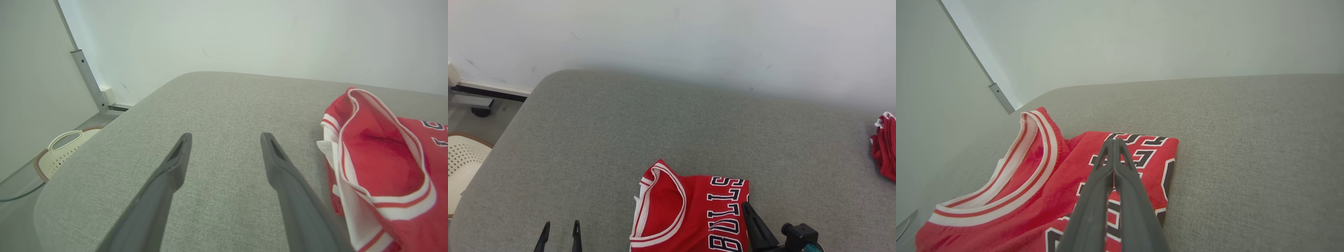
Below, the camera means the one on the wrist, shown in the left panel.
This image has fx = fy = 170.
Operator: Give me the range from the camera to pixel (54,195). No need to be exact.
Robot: ~0.21 m.
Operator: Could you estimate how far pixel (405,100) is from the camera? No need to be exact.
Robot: ~0.33 m.
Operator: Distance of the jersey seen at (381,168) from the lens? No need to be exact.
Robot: ~0.18 m.
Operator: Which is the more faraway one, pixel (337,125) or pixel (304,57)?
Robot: Pixel (304,57).
